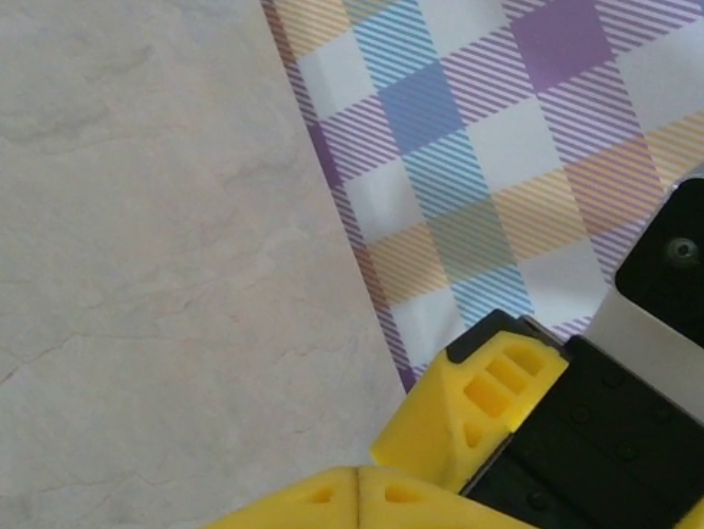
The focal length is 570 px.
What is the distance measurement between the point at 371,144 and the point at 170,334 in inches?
17.28

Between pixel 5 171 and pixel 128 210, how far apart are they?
0.085m

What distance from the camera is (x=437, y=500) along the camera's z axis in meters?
0.075

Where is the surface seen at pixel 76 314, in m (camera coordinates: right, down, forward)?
(-0.159, 0.029, 0.324)

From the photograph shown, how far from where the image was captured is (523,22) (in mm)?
650

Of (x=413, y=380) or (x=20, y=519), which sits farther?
(x=413, y=380)

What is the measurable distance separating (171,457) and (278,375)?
137mm

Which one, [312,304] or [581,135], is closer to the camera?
[312,304]

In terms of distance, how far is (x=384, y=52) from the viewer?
0.719 m

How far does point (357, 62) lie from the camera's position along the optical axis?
2.414 feet

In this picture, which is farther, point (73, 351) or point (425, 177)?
point (425, 177)

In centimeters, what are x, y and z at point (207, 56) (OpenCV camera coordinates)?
(-13.8, -19.8, 54.4)

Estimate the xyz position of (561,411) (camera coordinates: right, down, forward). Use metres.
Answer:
(0.064, 0.045, 0.169)

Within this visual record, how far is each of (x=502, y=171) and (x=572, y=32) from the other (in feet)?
0.552

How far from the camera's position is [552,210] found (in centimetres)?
66.5

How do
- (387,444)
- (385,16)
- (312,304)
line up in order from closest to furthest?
(387,444)
(312,304)
(385,16)

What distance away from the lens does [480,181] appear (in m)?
0.692

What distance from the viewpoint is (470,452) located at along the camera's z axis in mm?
122

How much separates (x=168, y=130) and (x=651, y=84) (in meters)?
0.501

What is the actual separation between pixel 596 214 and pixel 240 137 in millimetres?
406

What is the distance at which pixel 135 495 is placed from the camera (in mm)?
315

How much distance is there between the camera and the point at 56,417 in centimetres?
29.2

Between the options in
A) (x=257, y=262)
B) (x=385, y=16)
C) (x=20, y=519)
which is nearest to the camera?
(x=20, y=519)
